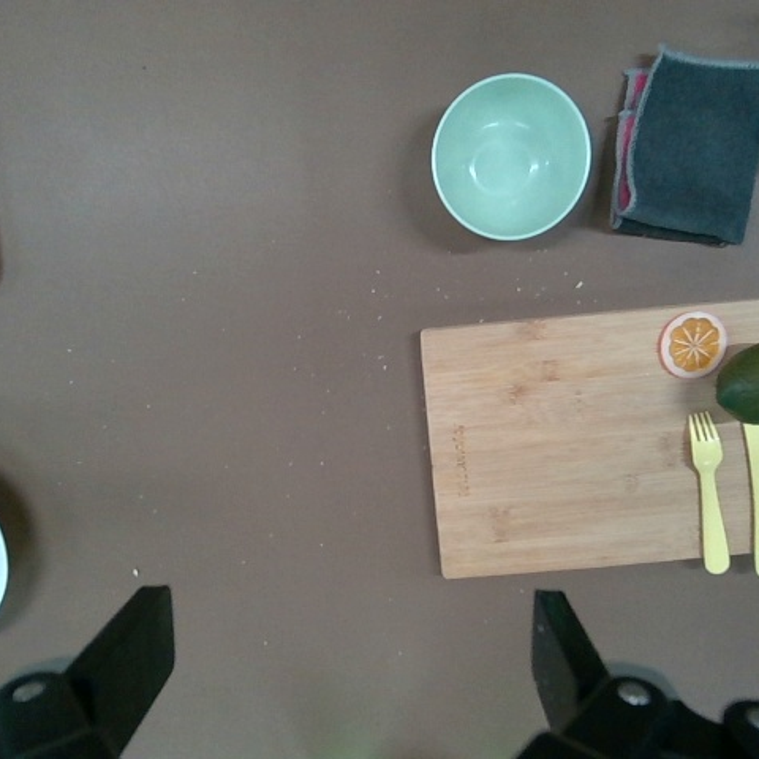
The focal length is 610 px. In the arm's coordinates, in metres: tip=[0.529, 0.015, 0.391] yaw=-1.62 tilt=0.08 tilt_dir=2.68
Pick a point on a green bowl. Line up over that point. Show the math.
Green bowl: pixel (513, 149)
Spot straight below the gripper: (397, 365)
Gap right in the picture ~ 0.096 m
Gap up in the picture ~ 0.179 m
Picture right, in the arm's axes = (cos(yaw), sin(yaw)) = (cos(-1.62), sin(-1.62)) = (-0.049, -0.999)
Picture up, in the arm's axes = (-sin(yaw), cos(yaw)) = (0.999, -0.049)
Move = gap right * picture right + gap up * picture up = 0.096 * (-0.049, -0.999) + 0.179 * (0.999, -0.049) = (0.174, -0.105) m
New position = tip + move = (0.529, 0.015) + (0.174, -0.105) = (0.703, -0.090) m
Distance to move = sqrt(0.174**2 + (-0.105)**2) = 0.203 m
Lined up to begin with (within 0.02 m)? 0.203 >= 0.02, so no
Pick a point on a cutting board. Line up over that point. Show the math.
Cutting board: pixel (558, 415)
Spot straight below the gripper: (397, 365)
Gap right in the picture ~ 0.143 m
Gap up in the picture ~ -0.043 m
Picture right, in the arm's axes = (cos(yaw), sin(yaw)) = (cos(-1.62), sin(-1.62)) = (-0.049, -0.999)
Picture up, in the arm's axes = (-sin(yaw), cos(yaw)) = (0.999, -0.049)
Move = gap right * picture right + gap up * picture up = 0.143 * (-0.049, -0.999) + (-0.043) * (0.999, -0.049) = (-0.050, -0.141) m
New position = tip + move = (0.529, 0.015) + (-0.050, -0.141) = (0.479, -0.126) m
Distance to move = sqrt((-0.050)**2 + (-0.141)**2) = 0.150 m
Lined up to begin with (within 0.02 m)? 0.150 >= 0.02, so no
